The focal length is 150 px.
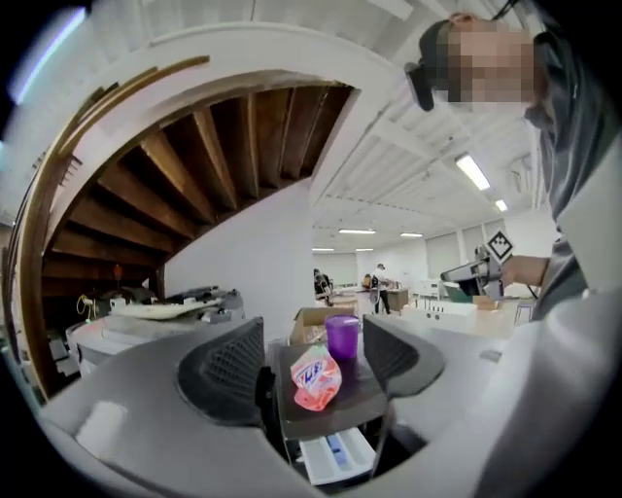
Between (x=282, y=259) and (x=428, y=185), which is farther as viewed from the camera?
(x=428, y=185)

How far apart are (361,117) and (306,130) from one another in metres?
0.46

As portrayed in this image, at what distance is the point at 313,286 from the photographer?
5.685ft

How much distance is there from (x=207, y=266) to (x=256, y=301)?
0.64 m

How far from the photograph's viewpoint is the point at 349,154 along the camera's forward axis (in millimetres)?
1308

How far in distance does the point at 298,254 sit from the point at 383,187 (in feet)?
6.22

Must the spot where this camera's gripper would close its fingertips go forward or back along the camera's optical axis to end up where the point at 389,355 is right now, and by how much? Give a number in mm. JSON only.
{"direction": "back", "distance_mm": 46}

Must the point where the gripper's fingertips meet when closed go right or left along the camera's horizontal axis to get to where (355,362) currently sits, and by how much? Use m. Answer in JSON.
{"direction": "right", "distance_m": 0.174}

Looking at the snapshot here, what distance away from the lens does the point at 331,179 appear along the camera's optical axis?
1737mm

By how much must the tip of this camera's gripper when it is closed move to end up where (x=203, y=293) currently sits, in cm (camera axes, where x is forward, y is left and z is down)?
(77.0, 78.8, 27.3)

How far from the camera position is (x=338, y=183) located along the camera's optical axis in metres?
2.23

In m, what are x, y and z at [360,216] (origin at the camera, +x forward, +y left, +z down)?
(3.595, -1.202, -0.799)

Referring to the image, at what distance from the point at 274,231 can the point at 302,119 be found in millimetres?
1151

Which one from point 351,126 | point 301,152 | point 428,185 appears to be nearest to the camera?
point 351,126

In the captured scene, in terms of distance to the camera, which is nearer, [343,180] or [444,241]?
[343,180]

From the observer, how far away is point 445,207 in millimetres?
2903

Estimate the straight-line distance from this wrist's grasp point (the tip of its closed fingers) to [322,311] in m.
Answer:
1.26

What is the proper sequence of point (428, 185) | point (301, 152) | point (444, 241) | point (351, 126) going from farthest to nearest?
point (444, 241), point (428, 185), point (301, 152), point (351, 126)

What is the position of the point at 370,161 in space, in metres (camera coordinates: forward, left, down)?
(1.714, -0.769, -1.143)

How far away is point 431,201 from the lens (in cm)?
269.4

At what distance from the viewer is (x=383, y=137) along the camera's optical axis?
1111 millimetres

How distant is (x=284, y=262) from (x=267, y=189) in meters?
0.89

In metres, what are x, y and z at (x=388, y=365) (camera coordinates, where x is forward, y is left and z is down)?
(0.062, -0.041, 0.065)

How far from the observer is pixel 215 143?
2.273 feet

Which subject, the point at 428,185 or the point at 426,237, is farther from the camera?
the point at 426,237

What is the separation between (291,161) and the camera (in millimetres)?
1426

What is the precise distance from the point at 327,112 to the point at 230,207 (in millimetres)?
1305
